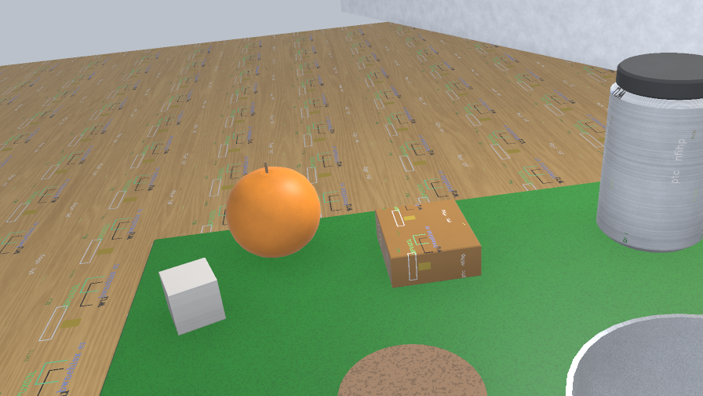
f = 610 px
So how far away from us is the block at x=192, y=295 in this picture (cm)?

46 centimetres

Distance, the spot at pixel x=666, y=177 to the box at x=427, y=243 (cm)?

19 centimetres

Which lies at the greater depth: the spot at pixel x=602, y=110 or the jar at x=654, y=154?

the spot at pixel x=602, y=110

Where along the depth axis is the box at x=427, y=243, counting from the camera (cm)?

50 centimetres

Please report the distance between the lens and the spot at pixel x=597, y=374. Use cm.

34 centimetres

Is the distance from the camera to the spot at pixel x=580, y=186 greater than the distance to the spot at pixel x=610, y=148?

yep

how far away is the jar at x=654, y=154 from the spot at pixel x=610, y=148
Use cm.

4 centimetres

